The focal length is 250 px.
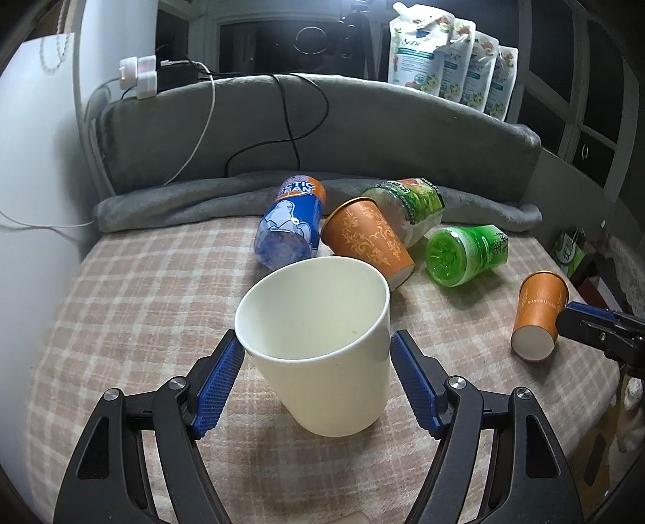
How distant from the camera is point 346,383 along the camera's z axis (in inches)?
3.82

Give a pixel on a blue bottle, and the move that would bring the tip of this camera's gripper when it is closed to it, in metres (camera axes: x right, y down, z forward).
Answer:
(290, 224), offset (-0.025, -0.075, 0.095)

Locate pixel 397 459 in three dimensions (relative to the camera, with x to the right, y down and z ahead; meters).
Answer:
(0.057, 0.136, 0.131)

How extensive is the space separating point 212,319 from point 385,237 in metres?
0.178

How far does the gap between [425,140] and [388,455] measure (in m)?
0.402

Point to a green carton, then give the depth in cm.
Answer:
[411, 206], 24.6 cm

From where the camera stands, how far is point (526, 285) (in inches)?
8.41

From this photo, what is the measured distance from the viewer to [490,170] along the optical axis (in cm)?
35.9

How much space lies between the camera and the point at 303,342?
0.149m

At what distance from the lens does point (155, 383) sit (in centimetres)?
15.6

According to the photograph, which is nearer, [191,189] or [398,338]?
[398,338]

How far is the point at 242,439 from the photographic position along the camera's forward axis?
13.8 centimetres

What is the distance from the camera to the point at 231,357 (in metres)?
0.098

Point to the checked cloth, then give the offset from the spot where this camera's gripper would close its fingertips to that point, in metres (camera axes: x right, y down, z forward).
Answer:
(141, 290), offset (-0.197, -0.010, 0.096)

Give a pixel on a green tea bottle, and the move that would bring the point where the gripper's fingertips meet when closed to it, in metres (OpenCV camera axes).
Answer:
[468, 254], offset (0.153, -0.049, 0.090)

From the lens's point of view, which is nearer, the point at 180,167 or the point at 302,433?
the point at 302,433

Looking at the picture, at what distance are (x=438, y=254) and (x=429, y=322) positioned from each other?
0.079 metres

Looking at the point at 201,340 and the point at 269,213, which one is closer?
the point at 201,340

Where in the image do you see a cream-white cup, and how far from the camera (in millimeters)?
(323,343), 154 millimeters

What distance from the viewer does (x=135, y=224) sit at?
0.973ft

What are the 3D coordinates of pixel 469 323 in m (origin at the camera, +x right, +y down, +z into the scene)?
(0.163, 0.059, 0.227)
